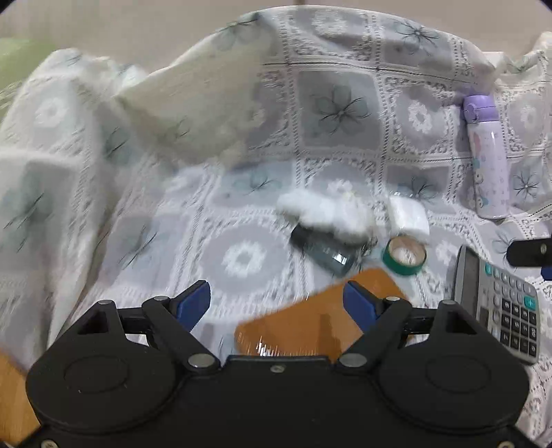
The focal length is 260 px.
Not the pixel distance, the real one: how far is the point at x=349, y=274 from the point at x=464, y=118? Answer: Roughly 0.297 m.
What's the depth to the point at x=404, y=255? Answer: Roughly 0.243 m.
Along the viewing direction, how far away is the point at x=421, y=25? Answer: Roughly 0.227 m.
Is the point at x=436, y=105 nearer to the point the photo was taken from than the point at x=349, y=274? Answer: No.
